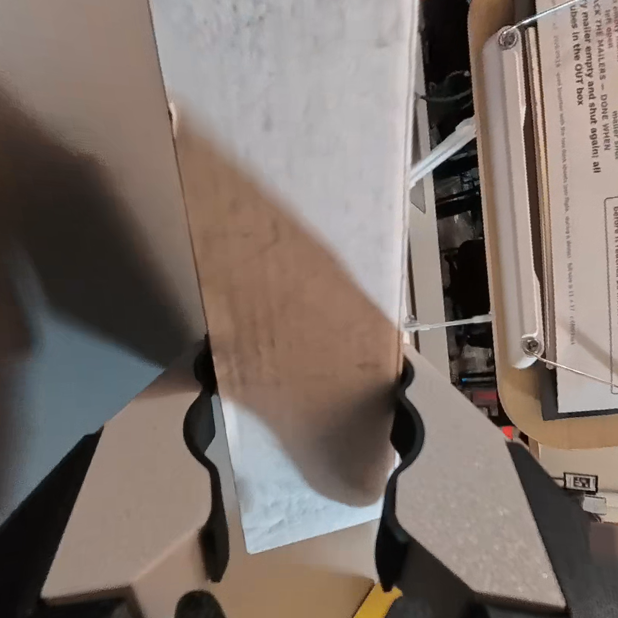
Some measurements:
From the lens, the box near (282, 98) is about 9 cm away.
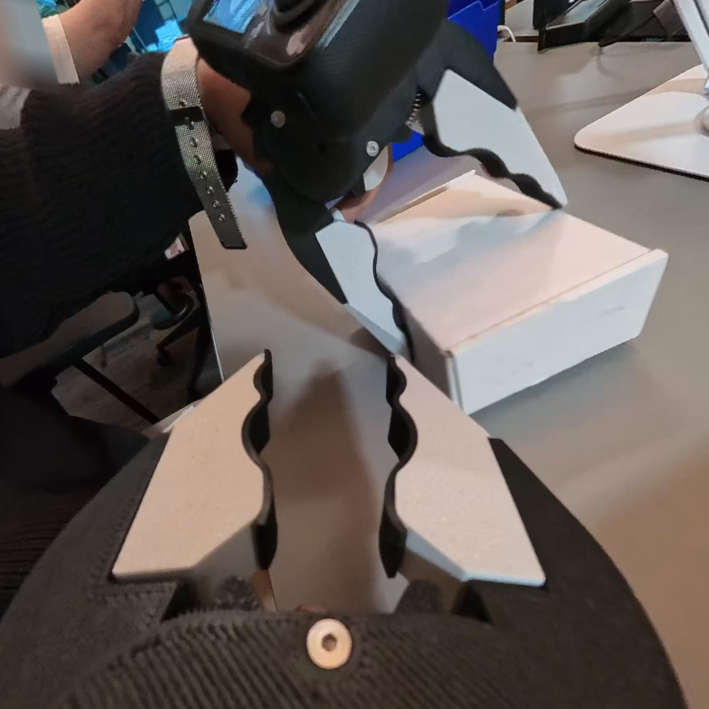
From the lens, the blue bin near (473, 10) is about 43 cm away.
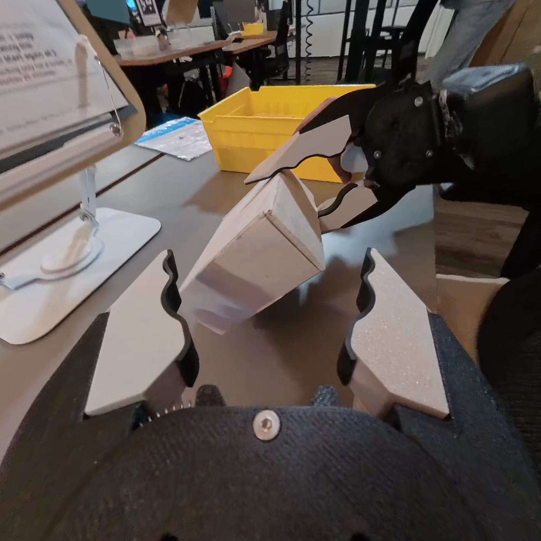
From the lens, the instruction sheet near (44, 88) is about 21 cm away.
